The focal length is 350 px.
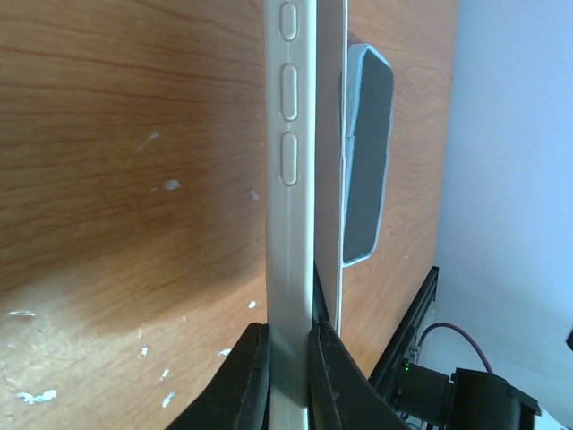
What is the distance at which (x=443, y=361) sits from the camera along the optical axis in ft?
2.431

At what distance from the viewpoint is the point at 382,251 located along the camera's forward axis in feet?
1.188

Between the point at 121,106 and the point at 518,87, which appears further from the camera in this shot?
the point at 518,87

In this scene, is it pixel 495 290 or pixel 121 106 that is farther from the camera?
pixel 495 290

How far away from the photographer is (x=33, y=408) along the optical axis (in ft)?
0.311

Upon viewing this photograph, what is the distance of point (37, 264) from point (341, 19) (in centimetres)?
12.7

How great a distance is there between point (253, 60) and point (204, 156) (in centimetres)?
5.1

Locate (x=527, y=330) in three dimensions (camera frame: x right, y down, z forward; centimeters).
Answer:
(45.6, 21.3, 64.7)

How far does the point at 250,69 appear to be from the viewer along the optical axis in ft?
0.498

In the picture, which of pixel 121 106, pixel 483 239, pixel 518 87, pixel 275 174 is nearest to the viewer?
pixel 275 174

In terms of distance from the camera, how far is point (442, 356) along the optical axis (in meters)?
0.740

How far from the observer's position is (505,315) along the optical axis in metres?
0.661

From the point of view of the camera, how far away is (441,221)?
2.216 feet

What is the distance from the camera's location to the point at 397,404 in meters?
0.443

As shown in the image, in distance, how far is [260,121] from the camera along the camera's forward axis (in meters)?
0.163

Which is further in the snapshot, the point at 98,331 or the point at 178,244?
the point at 178,244

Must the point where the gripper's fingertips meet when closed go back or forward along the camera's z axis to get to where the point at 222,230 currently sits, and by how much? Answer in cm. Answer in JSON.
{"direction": "forward", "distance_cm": 5.5}

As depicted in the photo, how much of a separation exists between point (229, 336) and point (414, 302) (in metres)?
0.466

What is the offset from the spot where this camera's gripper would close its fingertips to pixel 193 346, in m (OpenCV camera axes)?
(-0.039, 0.019, 0.050)

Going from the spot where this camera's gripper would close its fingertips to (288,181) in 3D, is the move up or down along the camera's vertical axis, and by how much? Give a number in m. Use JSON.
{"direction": "up", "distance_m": 0.042}

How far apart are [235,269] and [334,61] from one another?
97 millimetres

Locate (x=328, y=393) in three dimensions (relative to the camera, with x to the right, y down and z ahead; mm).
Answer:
(7, 29, 58)

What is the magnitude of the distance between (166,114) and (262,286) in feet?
0.328

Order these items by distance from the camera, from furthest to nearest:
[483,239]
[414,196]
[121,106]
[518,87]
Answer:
1. [483,239]
2. [518,87]
3. [414,196]
4. [121,106]

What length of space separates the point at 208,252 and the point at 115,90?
69 mm

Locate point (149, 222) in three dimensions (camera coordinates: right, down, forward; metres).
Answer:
(-0.045, 0.002, 0.119)

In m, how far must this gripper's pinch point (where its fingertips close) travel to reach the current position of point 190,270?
0.059
